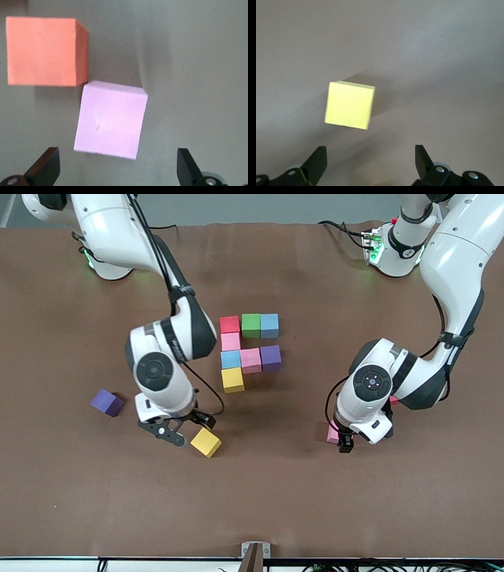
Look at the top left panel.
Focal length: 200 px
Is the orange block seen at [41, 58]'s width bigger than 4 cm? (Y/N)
Y

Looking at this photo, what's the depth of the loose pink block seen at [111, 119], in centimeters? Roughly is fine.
19

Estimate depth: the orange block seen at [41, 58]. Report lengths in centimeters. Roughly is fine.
18

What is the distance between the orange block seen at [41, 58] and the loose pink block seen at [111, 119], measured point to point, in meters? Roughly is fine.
0.08

